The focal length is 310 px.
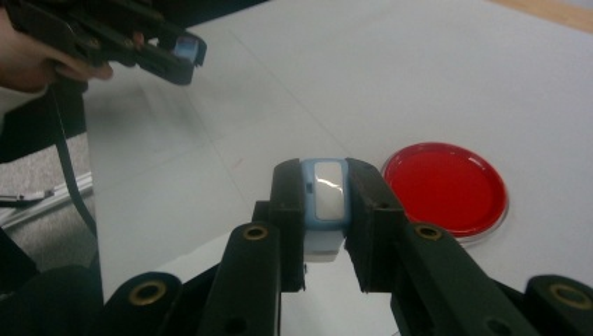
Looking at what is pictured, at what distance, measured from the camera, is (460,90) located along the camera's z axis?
27.9 cm

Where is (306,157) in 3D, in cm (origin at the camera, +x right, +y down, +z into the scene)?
(0.9, -0.8, 25.0)

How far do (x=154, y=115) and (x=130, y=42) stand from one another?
3.99 inches

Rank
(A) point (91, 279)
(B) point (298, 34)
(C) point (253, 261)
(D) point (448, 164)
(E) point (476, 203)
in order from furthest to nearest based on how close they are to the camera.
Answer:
1. (B) point (298, 34)
2. (A) point (91, 279)
3. (D) point (448, 164)
4. (E) point (476, 203)
5. (C) point (253, 261)

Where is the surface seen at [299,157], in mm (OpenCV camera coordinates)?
(3, -8, 251)

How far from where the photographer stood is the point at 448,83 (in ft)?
0.95

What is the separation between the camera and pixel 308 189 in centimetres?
9.2

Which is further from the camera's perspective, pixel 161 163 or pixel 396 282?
pixel 161 163

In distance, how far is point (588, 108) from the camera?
24.6cm

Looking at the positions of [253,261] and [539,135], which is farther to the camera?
[539,135]

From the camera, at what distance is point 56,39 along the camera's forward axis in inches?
8.21

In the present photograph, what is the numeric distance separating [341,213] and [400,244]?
2.1 centimetres

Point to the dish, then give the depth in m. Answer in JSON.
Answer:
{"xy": [446, 186], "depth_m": 0.200}

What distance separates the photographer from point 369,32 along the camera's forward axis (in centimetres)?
36.5

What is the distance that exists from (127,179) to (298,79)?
0.19 meters

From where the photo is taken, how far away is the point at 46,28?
205 millimetres

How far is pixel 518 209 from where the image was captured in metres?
0.20

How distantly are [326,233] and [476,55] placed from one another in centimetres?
31.5
